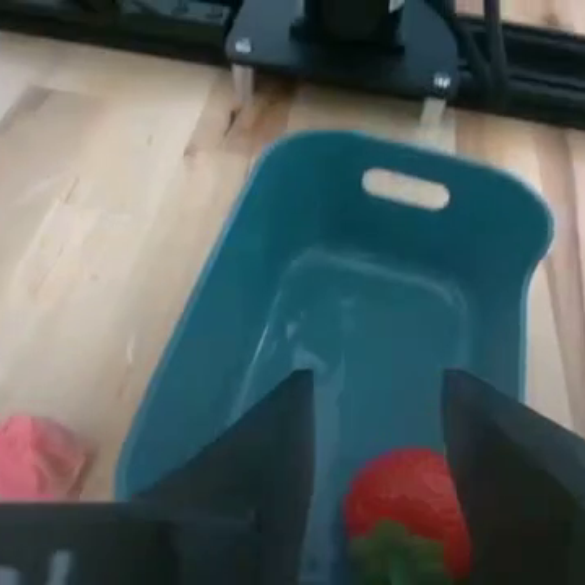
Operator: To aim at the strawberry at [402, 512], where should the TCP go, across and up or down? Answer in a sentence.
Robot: The alignment correction needed for the strawberry at [402, 512] in the tool frame is 0.8 centimetres to the right and 5.0 centimetres down.
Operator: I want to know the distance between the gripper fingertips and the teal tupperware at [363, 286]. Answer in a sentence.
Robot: The teal tupperware at [363, 286] lies roughly 11.7 centimetres from the fingertips.
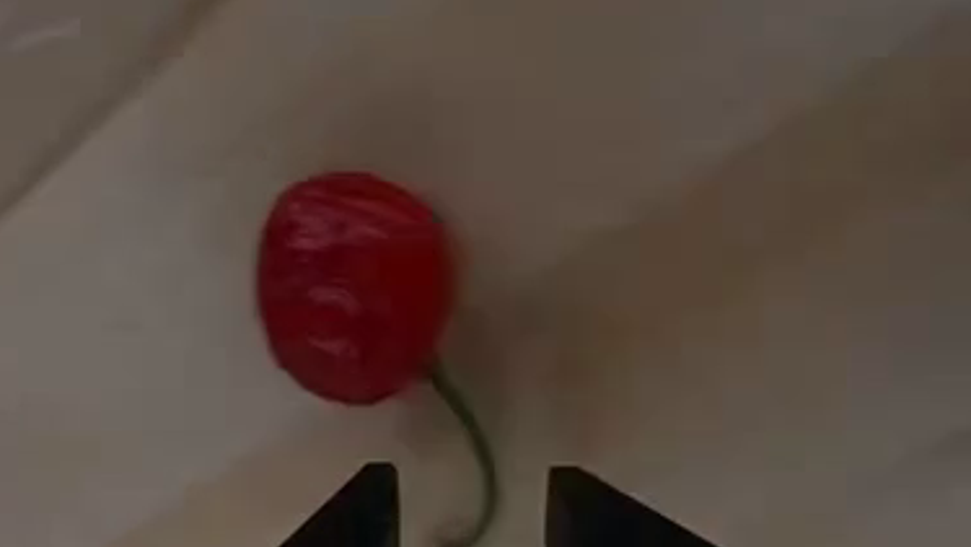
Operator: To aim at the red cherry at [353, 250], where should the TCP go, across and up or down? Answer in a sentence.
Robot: The alignment correction needed for the red cherry at [353, 250] in the tool frame is 1.5 centimetres to the left and 3.6 centimetres up.
